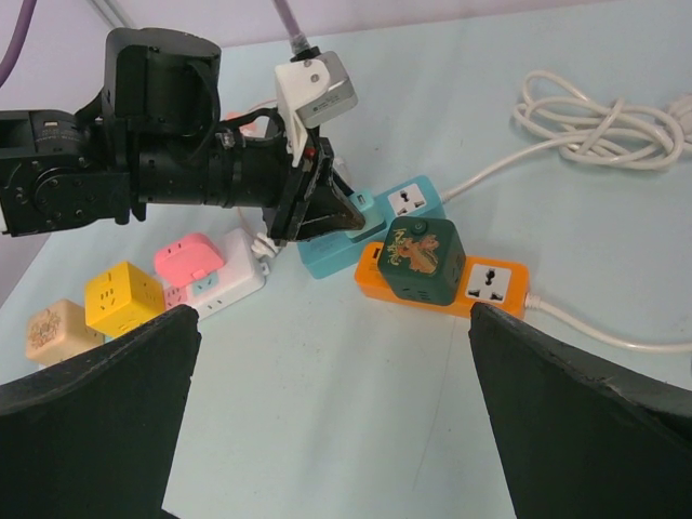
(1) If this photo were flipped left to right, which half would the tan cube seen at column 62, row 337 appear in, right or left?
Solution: Right
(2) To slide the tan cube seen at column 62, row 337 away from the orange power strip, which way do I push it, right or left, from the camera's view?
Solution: Left
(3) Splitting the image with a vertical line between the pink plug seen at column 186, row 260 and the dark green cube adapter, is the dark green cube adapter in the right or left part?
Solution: Right
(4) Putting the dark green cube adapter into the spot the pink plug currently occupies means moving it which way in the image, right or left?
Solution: Left
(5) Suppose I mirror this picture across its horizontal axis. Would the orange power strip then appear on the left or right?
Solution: Right
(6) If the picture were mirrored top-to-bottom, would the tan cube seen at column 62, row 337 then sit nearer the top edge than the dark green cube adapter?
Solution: Yes
